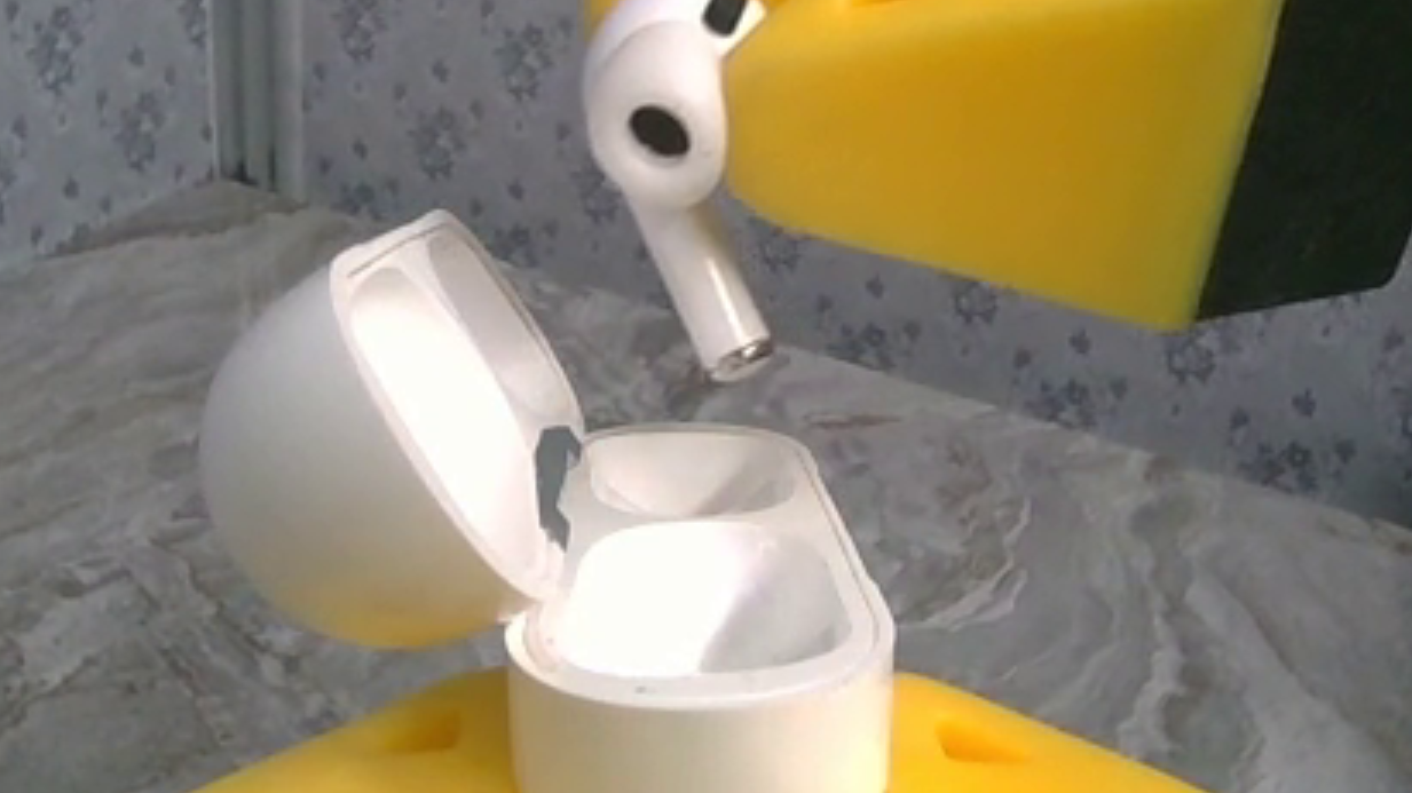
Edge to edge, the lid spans 20 millimetres.
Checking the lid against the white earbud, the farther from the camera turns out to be the white earbud.
